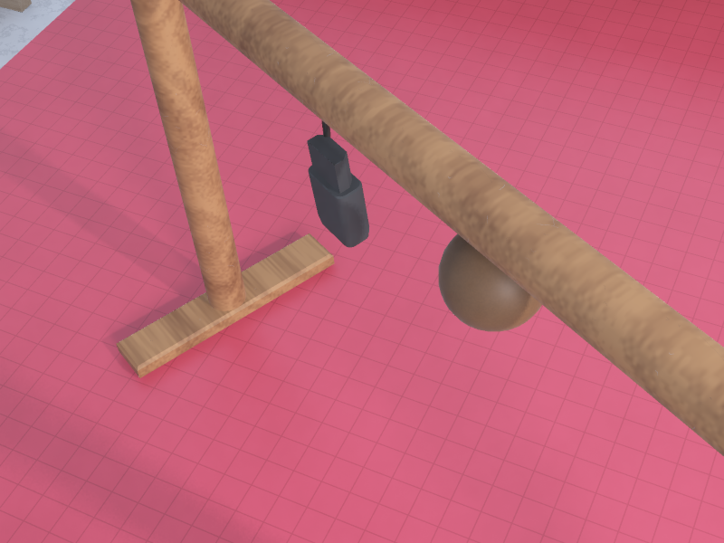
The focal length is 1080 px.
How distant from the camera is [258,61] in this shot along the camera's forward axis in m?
0.462

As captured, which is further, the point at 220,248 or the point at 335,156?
the point at 220,248

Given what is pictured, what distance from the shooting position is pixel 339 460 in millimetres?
663

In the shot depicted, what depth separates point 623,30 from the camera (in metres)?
0.941

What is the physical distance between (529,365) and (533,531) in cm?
12.1

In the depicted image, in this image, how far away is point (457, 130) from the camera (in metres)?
0.865

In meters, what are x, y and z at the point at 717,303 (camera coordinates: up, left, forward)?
(-0.022, -0.240, 0.728)

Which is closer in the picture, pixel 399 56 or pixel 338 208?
pixel 338 208

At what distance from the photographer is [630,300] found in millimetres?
343

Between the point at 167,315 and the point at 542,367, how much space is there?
255 mm

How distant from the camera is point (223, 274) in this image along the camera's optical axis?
709mm

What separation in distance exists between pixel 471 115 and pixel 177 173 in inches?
12.28

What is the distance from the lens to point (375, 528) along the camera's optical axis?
63.0 cm

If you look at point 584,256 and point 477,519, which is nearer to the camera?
point 584,256

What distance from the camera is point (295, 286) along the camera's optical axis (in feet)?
2.493

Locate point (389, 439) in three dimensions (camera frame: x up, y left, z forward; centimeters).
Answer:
(-10.5, -1.7, 67.1)

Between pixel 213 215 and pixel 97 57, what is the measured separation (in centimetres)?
36.3
